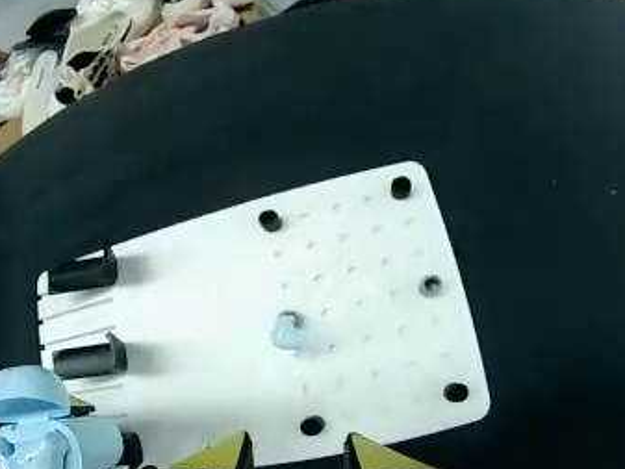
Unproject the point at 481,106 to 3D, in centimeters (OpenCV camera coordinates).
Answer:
(12.1, -9.6, 25.5)

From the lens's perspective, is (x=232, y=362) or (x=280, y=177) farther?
(x=280, y=177)

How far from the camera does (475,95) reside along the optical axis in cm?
25.8

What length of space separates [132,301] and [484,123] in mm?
270

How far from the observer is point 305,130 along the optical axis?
0.876 ft

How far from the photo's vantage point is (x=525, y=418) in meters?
0.185

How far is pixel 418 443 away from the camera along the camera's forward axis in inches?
7.54

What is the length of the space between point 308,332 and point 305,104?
0.162 m

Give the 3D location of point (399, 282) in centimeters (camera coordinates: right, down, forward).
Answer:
(4.9, 2.6, 21.5)

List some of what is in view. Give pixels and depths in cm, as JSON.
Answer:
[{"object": "earbud", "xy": [286, 329], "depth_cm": 18.6}, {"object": "case", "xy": [43, 447], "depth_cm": 8.9}]

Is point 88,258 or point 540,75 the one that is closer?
point 88,258

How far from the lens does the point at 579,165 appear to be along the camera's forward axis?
23.0 centimetres

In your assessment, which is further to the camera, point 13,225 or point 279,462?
point 13,225

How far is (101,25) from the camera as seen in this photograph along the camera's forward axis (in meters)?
0.604

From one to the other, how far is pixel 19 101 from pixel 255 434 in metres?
0.898

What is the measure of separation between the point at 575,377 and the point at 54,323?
1.186 feet

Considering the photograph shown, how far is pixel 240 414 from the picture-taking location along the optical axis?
0.204m

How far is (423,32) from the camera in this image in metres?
0.285
